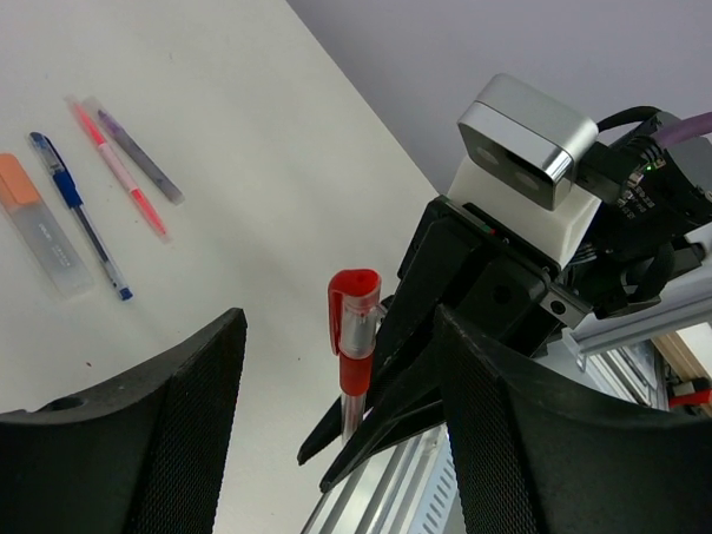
1. If the wrist camera were rolled a half turn about its viewing axis before the shot, which side of the dark grey pen @ (124, 139) would the orange cap @ (2, 171) appear on, right or left?
1. left
2. right
2.
2. To keep the dark grey pen @ (124, 139) in view, which half of the photo should you cover, the right or left?
1. right
2. left
1.
3. If you swept your eyes down from the top edge of the picture, which of the red pen cap @ (354, 289) or the orange cap @ (2, 171) would you come to first?
1. the orange cap
2. the red pen cap
1.
4. Which should a helper touch first if told to work through the objects from right to left in this photo, the red pen cap @ (354, 289) or the blue pen @ (55, 165)?
1. the red pen cap
2. the blue pen
1.
5. Does nudging the orange cap @ (2, 171) on its left side, as the camera sees it, move it closer or farther, relative to the red pen cap @ (354, 289)?
1. farther
2. closer
2.
